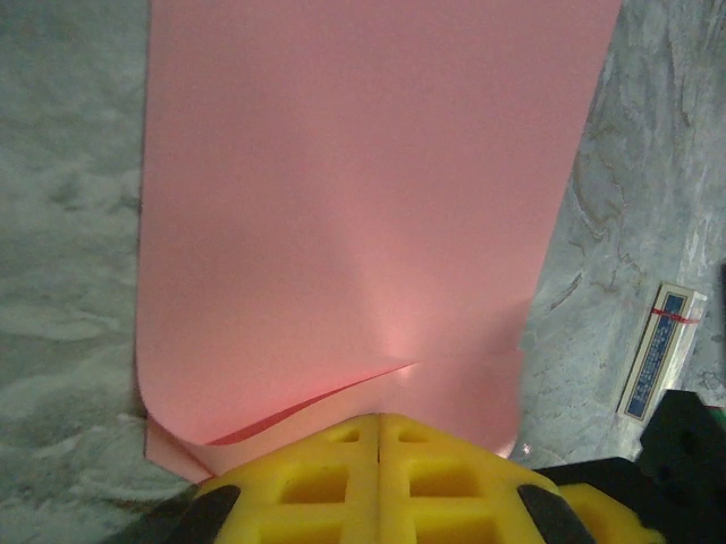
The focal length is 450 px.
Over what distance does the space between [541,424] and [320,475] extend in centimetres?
13.4

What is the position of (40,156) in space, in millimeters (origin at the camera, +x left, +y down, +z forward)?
(31, -11, 42)

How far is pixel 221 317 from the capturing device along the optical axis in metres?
0.061

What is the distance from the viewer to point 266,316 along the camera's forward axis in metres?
0.066

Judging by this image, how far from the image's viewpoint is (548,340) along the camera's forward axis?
156 millimetres

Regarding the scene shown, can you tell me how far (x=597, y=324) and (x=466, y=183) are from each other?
0.448 ft

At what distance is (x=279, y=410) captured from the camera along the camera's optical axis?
2.88 inches

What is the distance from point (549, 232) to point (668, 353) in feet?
0.645

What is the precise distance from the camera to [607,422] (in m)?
0.272

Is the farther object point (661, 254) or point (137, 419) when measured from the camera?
point (661, 254)

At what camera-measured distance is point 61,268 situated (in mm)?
46

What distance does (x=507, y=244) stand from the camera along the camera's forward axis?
11.2cm

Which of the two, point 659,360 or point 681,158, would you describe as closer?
point 681,158

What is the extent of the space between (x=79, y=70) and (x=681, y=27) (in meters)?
0.204

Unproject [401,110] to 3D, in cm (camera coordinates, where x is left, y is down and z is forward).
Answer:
(-0.5, -2.7, 7.3)

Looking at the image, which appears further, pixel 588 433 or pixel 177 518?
pixel 588 433

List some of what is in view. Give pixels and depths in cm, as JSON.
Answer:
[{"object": "card", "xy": [661, 346], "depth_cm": 26.8}, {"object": "paper", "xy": [363, 204], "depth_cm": 7.3}]

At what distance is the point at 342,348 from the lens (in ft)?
0.261
